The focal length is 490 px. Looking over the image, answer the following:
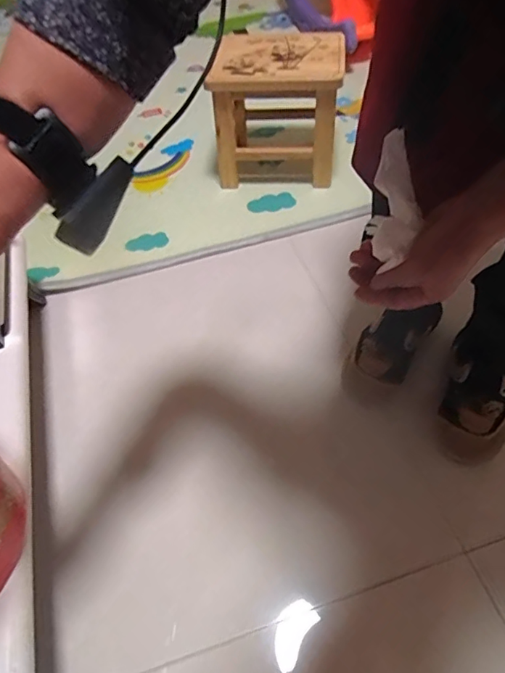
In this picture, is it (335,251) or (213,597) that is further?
(335,251)

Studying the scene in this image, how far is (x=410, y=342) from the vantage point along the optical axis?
72.8cm

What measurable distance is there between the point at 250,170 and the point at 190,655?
948 mm

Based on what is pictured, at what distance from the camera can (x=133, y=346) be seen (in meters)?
0.817

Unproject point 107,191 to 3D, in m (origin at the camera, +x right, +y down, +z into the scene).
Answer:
(-0.102, -0.102, 0.345)

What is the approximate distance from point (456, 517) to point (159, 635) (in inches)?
15.31

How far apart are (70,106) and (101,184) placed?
0.056 meters

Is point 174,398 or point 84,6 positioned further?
point 174,398

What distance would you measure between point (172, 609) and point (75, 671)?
118mm

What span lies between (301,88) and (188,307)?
0.455 metres

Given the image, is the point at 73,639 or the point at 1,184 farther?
the point at 73,639

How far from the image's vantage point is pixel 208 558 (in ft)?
2.034

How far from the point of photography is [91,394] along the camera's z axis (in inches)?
29.85

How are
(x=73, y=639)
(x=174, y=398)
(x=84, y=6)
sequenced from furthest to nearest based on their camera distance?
(x=174, y=398), (x=73, y=639), (x=84, y=6)

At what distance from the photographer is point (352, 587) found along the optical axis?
58.8 centimetres

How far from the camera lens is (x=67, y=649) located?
555 millimetres

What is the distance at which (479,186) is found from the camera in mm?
394

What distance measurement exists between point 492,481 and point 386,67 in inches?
20.65

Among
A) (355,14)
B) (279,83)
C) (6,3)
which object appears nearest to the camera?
(279,83)

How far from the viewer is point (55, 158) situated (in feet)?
1.011

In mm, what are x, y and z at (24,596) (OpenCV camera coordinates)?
(-216, 246, 463)

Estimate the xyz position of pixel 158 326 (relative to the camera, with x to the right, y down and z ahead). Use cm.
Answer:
(-16.1, -1.7, 84.0)

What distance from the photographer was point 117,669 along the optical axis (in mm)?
546
